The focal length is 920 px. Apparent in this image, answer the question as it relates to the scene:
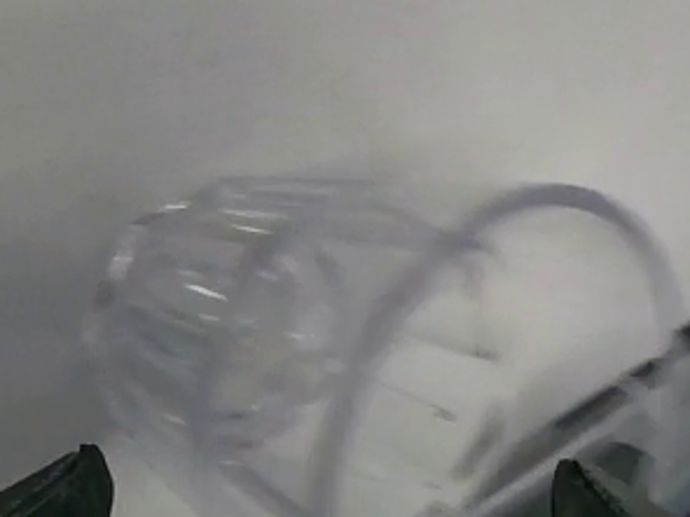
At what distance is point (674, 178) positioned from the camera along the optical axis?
0.32 m

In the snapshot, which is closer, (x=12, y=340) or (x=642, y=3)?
(x=12, y=340)

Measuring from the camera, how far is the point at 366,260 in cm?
23.5

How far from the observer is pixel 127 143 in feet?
0.62

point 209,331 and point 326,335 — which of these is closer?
point 209,331

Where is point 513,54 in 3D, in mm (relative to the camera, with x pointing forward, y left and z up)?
(257, -46, 55)

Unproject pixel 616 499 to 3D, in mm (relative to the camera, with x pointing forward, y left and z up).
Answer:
(116, -36, -31)

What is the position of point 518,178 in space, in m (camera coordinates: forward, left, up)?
(0.267, -0.050, 0.022)

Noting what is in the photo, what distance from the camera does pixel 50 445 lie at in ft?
0.62

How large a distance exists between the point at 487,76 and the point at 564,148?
0.04m

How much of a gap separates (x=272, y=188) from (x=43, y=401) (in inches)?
2.72

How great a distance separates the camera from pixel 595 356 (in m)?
0.31

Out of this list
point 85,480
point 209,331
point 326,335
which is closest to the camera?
point 85,480

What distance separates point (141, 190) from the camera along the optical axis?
0.19m

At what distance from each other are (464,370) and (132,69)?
0.426 feet

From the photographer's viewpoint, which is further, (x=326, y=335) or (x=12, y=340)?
(x=326, y=335)

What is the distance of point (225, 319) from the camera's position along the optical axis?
21.0 centimetres

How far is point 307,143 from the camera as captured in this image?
0.22m

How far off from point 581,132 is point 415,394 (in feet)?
0.32

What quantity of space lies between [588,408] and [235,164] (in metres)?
0.17

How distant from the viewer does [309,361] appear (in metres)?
0.23

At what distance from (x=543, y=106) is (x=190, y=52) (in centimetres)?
11.5

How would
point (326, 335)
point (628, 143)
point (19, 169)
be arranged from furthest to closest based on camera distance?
point (628, 143) → point (326, 335) → point (19, 169)
